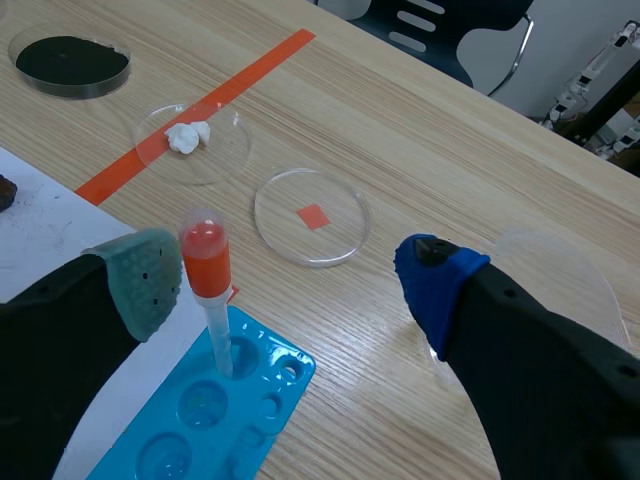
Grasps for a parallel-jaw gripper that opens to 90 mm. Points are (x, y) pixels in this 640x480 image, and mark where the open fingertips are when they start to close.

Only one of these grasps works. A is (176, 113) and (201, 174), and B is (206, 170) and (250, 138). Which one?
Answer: A

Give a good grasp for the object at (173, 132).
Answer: [[157, 114], [217, 168]]

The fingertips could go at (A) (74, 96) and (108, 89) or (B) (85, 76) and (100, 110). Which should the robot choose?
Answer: B

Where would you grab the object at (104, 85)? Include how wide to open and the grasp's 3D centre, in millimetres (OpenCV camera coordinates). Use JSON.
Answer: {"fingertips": [[87, 81], [97, 106]], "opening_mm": 32, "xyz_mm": [-193, -119, 319]}

